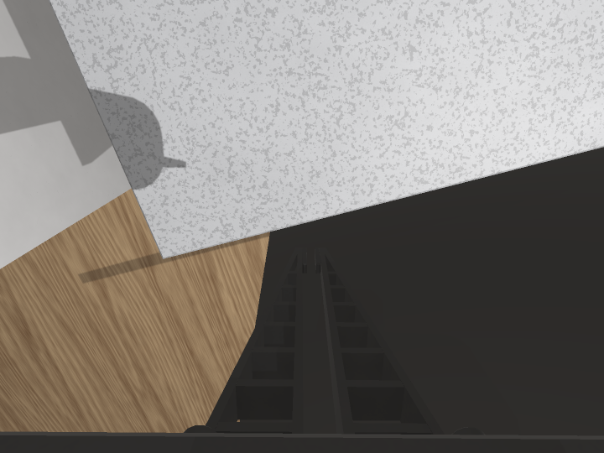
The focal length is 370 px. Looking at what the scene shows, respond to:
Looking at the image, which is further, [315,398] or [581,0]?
[315,398]

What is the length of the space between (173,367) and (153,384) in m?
0.111

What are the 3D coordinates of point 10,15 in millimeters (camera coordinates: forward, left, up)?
(632, 504, 365)

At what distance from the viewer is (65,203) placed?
649mm

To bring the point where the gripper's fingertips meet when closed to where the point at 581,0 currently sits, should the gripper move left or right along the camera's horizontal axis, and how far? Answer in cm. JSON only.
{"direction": "right", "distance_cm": 19.8}

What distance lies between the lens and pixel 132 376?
1305mm

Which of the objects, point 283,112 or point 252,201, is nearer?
point 283,112

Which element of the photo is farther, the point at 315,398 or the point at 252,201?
the point at 315,398

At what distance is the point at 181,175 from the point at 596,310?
51.7 cm

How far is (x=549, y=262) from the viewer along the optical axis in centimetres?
57.5

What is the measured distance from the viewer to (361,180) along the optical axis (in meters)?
0.307

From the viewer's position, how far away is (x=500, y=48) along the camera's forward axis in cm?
27.4

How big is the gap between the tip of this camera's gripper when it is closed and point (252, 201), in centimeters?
15.8

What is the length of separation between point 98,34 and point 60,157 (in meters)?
0.500

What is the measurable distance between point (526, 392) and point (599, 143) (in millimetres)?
256

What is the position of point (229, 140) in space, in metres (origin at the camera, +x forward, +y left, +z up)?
(0.293, 0.058, 0.069)

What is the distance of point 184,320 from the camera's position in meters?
1.228

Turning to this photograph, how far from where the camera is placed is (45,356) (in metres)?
1.265

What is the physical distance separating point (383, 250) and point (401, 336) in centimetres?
27.0

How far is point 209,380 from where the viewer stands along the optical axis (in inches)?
51.94

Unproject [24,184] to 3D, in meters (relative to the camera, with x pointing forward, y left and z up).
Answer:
(0.570, 0.433, 0.066)

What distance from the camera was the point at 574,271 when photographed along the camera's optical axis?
1.770 ft

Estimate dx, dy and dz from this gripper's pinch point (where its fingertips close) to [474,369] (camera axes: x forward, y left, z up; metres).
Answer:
(0.262, -0.197, -0.155)

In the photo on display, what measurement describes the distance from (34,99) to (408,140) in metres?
0.670

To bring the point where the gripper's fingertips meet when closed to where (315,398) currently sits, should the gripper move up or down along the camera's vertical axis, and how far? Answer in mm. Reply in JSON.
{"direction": "down", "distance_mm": 199}
